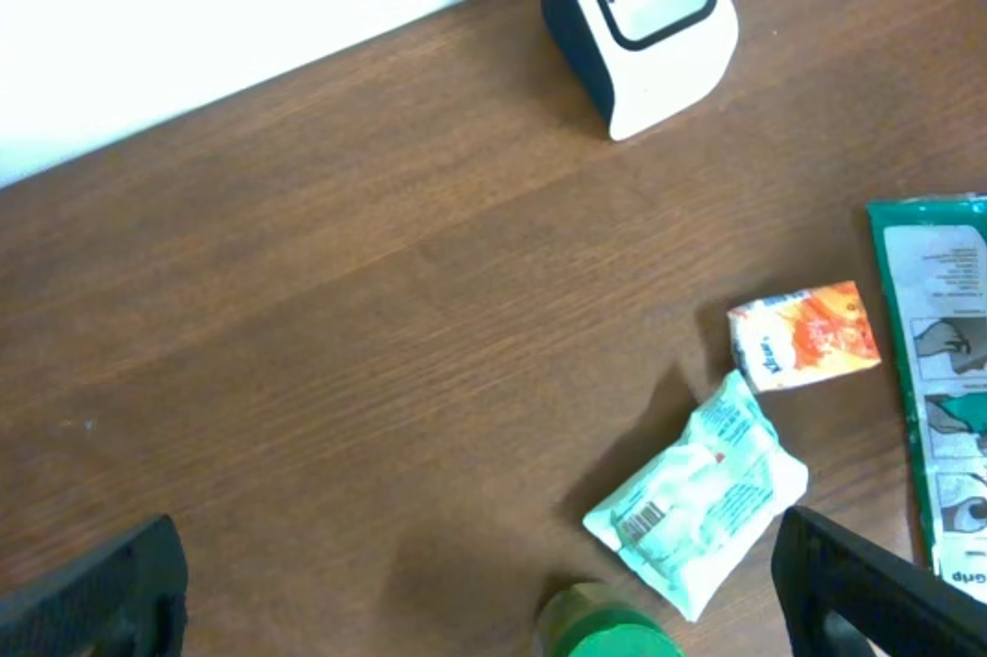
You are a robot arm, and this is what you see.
Operator: gripper aperture needed for the packet at pixel x=689, y=513?
Robot: 68mm
Operator: What's the physical length of the packet at pixel x=689, y=513?
Robot: 112mm
